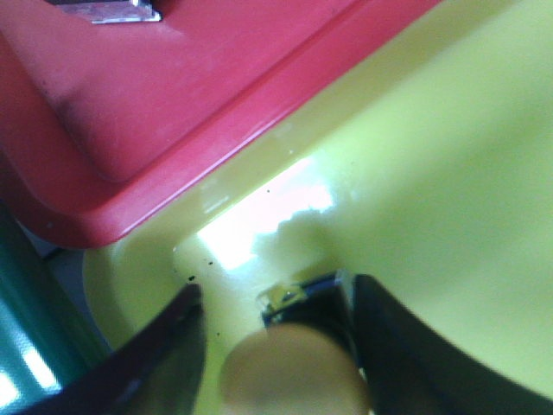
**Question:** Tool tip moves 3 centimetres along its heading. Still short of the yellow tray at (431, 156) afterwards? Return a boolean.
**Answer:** true

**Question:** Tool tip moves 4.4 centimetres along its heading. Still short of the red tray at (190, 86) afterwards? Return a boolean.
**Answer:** true

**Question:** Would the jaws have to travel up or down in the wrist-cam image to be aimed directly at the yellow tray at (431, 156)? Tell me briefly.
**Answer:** Needs to go up.

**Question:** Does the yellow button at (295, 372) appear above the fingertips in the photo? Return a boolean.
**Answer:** False.

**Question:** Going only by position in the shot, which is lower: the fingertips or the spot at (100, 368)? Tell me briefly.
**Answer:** The spot at (100, 368) is lower in the shot.

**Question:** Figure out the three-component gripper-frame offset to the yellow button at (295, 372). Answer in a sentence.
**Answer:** I'd say 0.2 centimetres right, 0.2 centimetres down and 1.9 centimetres back.

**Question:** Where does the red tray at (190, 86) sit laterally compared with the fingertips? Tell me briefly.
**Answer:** From here, 3.9 centimetres left.

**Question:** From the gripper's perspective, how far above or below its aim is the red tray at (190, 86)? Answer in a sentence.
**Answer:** I'd say 5.1 centimetres up.

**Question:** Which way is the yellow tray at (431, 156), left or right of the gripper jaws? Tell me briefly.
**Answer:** Right, that's it.

